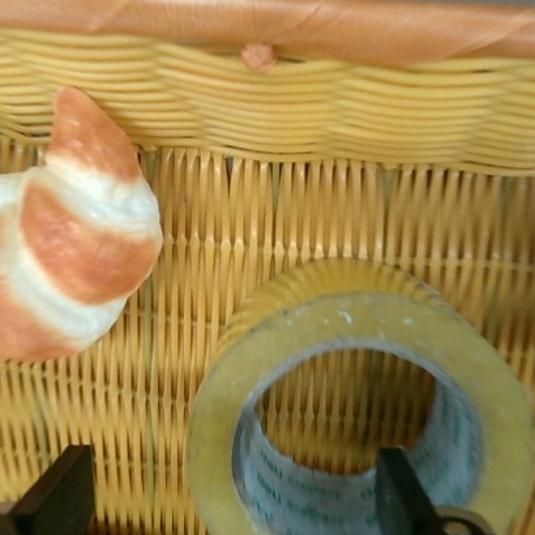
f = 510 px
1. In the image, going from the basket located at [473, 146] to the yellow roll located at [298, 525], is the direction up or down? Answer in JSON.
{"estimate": "down"}
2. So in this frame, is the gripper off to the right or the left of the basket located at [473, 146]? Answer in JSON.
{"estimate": "left"}
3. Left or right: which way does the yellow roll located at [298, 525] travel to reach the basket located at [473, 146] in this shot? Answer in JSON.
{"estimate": "right"}
